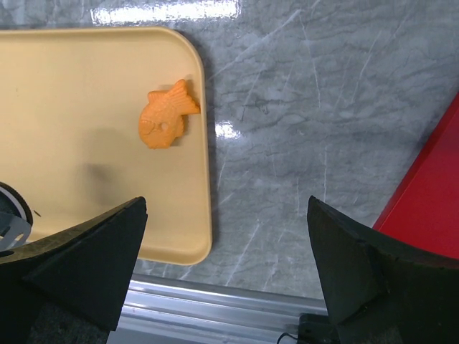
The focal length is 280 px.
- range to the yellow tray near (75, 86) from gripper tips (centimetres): 19.0
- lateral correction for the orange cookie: left
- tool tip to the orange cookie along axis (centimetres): 9.3
